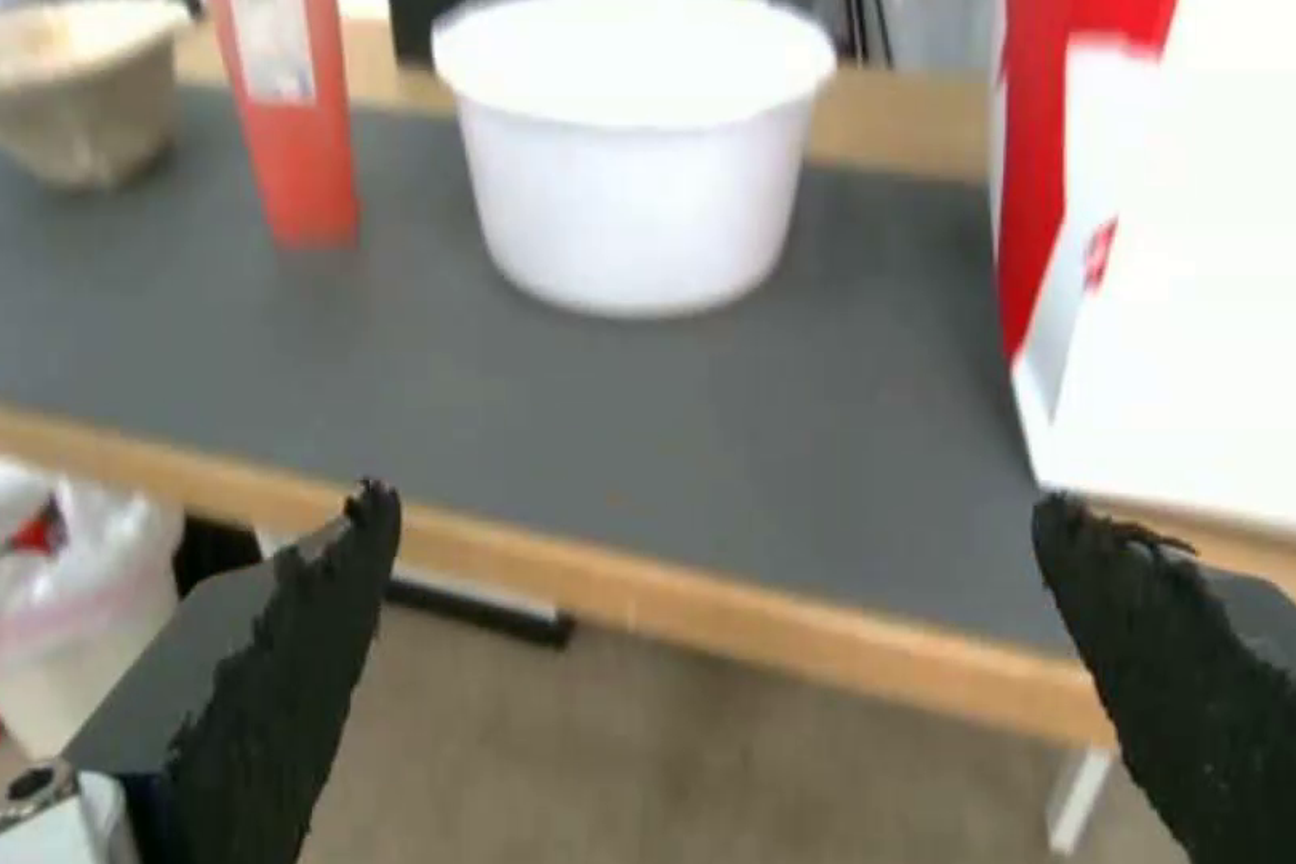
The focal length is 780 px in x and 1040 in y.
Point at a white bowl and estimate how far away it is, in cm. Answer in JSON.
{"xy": [637, 143], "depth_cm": 37.0}
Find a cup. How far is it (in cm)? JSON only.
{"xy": [280, 95], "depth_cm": 44.6}
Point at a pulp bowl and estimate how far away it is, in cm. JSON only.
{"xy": [61, 82], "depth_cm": 48.0}
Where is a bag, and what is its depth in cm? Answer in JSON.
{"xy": [1234, 248], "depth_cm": 28.2}
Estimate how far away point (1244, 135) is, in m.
0.267
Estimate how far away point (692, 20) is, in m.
0.543
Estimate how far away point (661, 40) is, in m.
0.550
